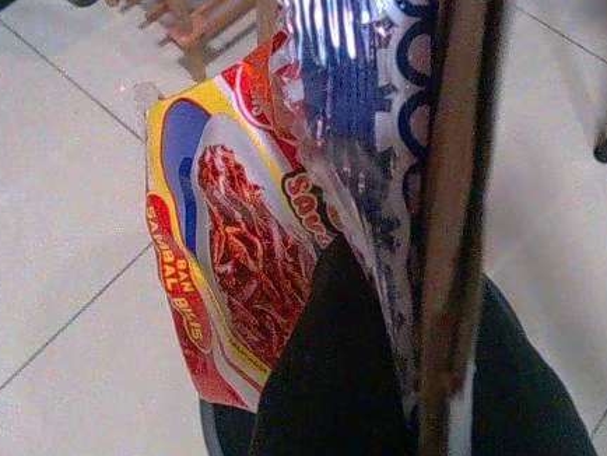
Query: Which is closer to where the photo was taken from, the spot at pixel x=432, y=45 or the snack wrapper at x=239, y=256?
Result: the spot at pixel x=432, y=45
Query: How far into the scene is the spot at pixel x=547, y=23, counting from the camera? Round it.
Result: 84 cm
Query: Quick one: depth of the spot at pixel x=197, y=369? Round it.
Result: 16 cm
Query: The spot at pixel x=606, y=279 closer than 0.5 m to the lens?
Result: no
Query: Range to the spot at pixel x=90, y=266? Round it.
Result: 74 cm
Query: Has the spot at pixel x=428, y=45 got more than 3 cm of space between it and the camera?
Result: yes
